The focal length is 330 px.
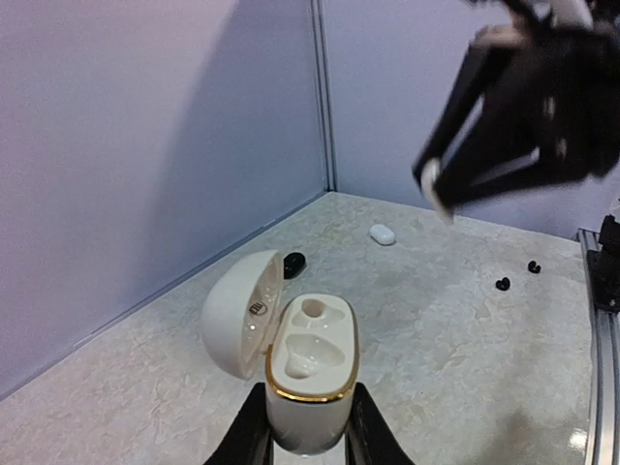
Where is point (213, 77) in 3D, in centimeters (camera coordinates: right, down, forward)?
(-19.3, -31.2, 61.5)

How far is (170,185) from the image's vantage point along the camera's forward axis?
596 millimetres

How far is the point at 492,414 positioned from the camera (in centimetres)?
30.2

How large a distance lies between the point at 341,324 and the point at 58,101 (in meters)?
0.543

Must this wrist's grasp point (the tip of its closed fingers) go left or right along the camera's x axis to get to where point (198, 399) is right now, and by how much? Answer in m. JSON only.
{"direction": "left", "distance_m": 0.141}

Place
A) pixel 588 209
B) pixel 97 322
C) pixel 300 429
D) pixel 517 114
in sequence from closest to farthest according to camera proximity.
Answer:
1. pixel 300 429
2. pixel 517 114
3. pixel 97 322
4. pixel 588 209

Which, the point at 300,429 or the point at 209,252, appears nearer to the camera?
the point at 300,429

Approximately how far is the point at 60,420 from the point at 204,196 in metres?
0.504

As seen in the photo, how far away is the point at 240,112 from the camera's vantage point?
0.694 m

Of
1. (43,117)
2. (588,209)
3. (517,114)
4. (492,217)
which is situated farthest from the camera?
(492,217)

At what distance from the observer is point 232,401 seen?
1.211 feet

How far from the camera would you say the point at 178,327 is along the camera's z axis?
1.634ft

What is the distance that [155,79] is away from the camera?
51.5 cm

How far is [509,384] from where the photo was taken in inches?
13.09

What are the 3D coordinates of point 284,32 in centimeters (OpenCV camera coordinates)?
(-5.8, -49.9, 74.0)

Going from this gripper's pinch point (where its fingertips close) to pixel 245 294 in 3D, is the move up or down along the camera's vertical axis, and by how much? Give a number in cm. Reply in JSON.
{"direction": "up", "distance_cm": 3.6}

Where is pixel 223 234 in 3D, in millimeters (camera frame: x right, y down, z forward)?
(-189, 16, 729)

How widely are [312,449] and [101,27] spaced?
61.4 centimetres

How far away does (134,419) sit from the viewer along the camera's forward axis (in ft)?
1.104

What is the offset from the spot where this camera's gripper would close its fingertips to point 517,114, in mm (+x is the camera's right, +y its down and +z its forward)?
(81, -96, 12)

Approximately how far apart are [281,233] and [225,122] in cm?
28.1

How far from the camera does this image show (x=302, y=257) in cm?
62.8

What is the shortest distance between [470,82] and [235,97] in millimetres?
626

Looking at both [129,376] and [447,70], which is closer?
[129,376]

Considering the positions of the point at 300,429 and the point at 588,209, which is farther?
the point at 588,209

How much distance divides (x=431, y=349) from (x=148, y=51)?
2.185ft

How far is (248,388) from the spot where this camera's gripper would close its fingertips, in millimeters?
339
